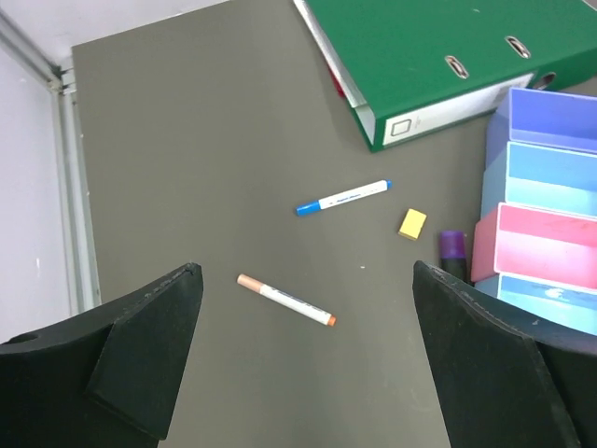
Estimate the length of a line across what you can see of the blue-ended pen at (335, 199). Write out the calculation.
Real size ≈ 12.5 cm
Opposite edges: (296, 212), (391, 183)
Size in pixels = sqrt((391 - 296)^2 + (212 - 183)^2) = 99 px
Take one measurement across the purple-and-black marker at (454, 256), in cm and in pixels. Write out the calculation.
Real size ≈ 2.8 cm
Opposite edges: (440, 257), (465, 256)
Size in pixels = sqrt((465 - 440)^2 + (257 - 256)^2) = 25 px
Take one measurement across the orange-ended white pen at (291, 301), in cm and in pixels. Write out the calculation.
Real size ≈ 12.3 cm
Opposite edges: (238, 277), (334, 322)
Size in pixels = sqrt((334 - 238)^2 + (322 - 277)^2) = 106 px
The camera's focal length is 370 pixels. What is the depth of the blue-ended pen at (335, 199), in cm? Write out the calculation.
Distance = focal length * real size / size in pixels = 370 * 12.5 / 99 = 46.7 cm
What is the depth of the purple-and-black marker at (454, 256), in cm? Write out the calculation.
Distance = focal length * real size / size in pixels = 370 * 2.8 / 25 = 41.4 cm
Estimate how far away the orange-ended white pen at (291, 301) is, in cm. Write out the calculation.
Distance = focal length * real size / size in pixels = 370 * 12.3 / 106 = 42.9 cm
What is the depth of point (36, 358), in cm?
6.0
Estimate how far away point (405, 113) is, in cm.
42.1
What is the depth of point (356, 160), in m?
0.477
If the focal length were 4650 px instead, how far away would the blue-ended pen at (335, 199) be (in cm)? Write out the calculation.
Distance = focal length * real size / size in pixels = 4650 * 12.5 / 99 = 587.1 cm
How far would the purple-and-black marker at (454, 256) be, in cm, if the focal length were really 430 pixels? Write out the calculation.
Distance = focal length * real size / size in pixels = 430 * 2.8 / 25 = 48.2 cm
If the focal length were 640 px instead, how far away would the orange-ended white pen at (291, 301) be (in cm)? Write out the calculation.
Distance = focal length * real size / size in pixels = 640 * 12.3 / 106 = 74.3 cm
